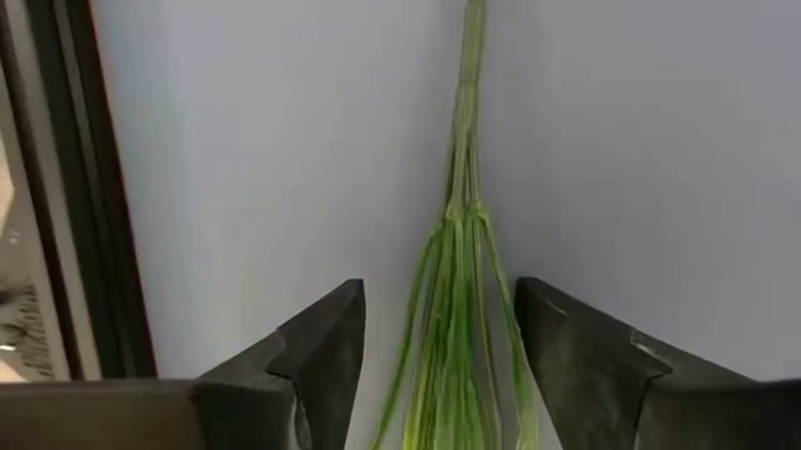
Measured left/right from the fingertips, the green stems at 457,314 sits 0.4cm to the right.
